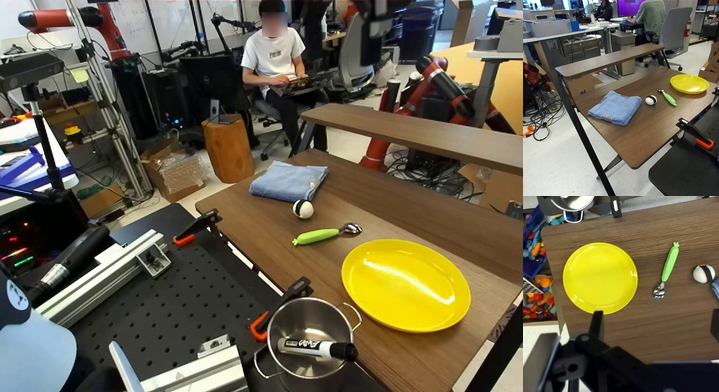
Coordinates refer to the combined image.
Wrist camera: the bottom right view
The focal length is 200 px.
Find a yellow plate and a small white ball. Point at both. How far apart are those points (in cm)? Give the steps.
Yellow plate: at (600, 277), depth ≈ 51.4 cm
Small white ball: at (704, 273), depth ≈ 47.9 cm
Gap in the image plane ≈ 25.4 cm
Depth gap = 51.4 − 47.9 = 3.5 cm
Distance = √(gap in the image plane² + depth gap²) = √(25.4² + 3.5²) = 25.6 cm
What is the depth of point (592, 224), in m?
0.470
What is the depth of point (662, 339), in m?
0.572
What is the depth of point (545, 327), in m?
1.402
